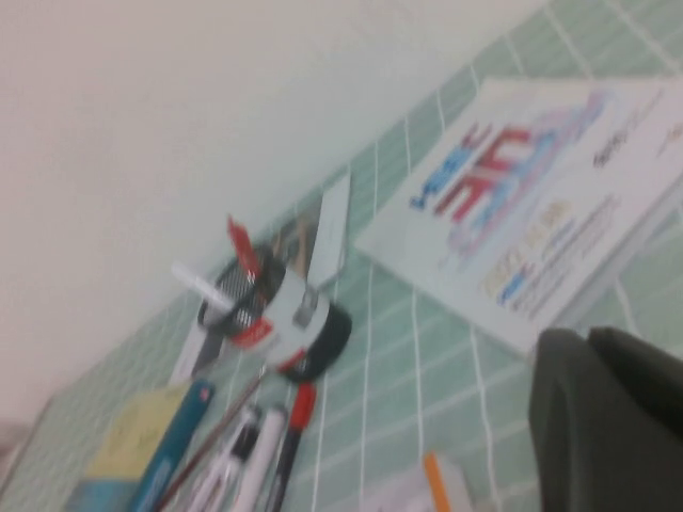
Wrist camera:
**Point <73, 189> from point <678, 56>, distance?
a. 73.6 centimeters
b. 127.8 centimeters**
a. 73.6 centimeters

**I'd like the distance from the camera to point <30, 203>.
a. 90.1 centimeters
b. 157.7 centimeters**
a. 90.1 centimeters

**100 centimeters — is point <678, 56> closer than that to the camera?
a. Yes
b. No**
a. Yes

